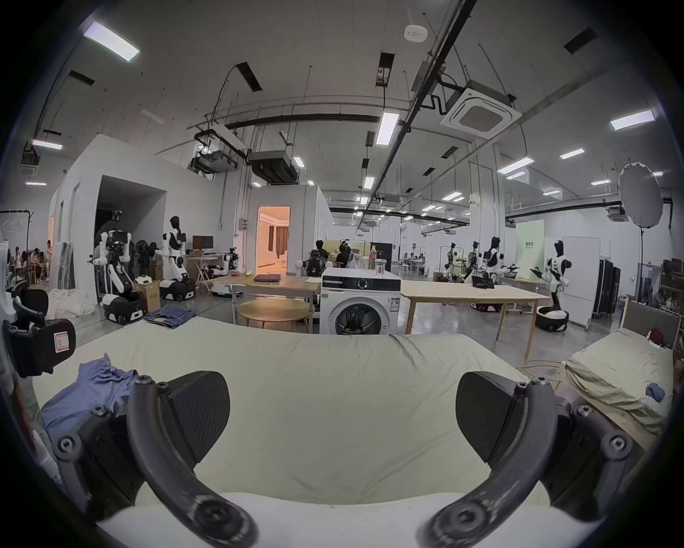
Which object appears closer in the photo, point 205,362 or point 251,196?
point 205,362

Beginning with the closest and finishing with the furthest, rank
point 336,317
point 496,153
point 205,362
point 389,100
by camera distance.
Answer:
point 205,362 < point 336,317 < point 389,100 < point 496,153

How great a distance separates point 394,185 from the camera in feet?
26.452

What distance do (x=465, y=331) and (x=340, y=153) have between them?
743.8 centimetres

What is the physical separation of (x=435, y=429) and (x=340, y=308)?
1.106 meters

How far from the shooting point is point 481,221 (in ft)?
17.570

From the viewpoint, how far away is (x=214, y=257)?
4.380 meters

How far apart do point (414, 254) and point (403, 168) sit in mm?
3739

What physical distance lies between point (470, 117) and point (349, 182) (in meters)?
5.999

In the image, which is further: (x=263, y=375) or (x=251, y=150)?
(x=251, y=150)

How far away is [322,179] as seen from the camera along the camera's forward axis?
7.613 m

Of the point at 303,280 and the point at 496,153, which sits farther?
the point at 496,153

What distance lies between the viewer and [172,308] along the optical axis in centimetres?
100.1

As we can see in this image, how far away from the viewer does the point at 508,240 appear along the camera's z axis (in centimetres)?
498.9

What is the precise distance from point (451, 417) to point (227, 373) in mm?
753

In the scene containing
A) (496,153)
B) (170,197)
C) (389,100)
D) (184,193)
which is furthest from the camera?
(496,153)

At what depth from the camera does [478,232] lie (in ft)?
17.975

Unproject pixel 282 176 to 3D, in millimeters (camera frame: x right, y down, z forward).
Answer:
(-1797, -2928, 5484)

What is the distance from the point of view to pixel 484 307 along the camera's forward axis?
3.448 metres

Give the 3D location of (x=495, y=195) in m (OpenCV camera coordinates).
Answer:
(5.029, -2.575, 5.081)

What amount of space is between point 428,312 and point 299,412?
12.138 feet

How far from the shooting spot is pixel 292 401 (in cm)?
52.1

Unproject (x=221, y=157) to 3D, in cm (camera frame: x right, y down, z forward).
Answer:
(-327.3, -317.3, 428.8)
